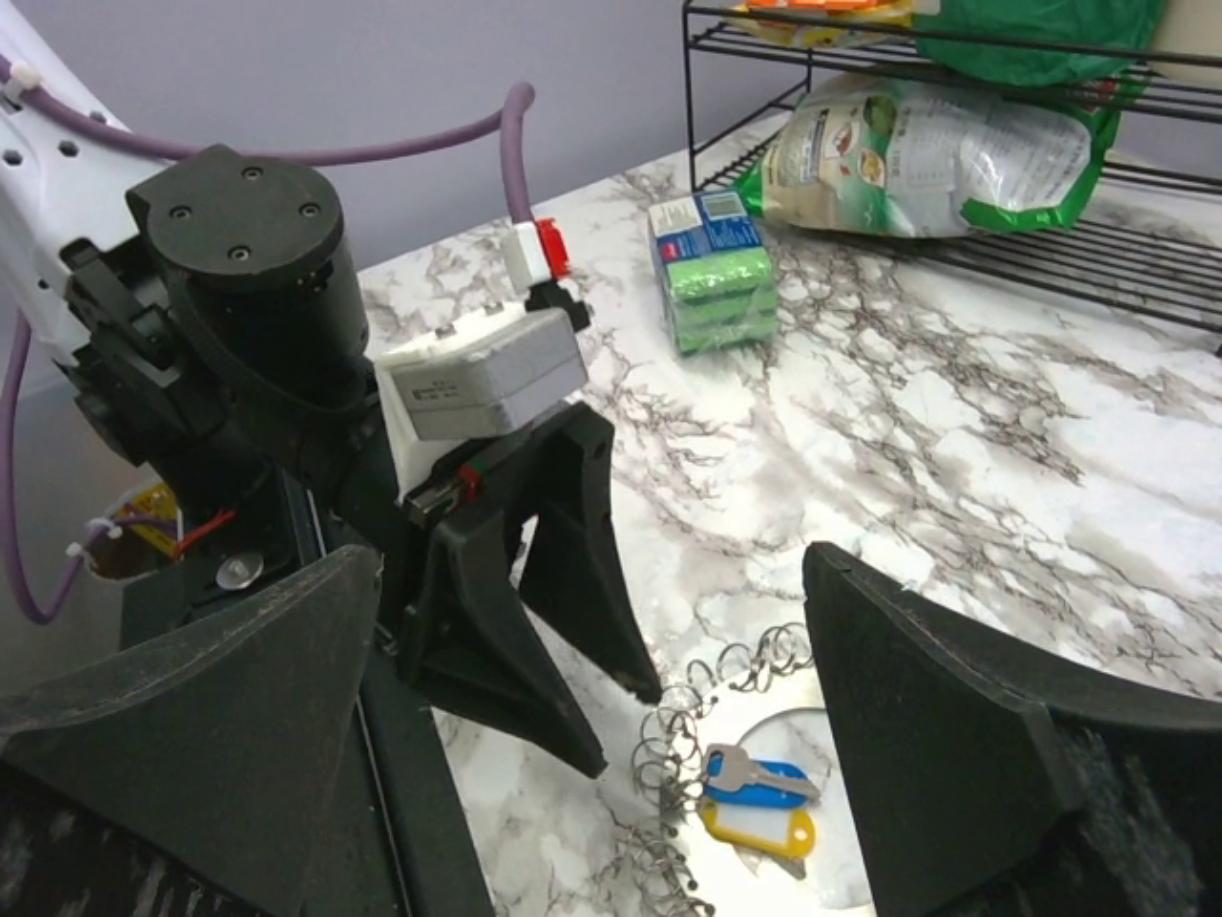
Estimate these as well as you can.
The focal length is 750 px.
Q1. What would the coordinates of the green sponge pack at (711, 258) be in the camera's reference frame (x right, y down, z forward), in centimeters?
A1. (6.7, -14.3, 52.8)

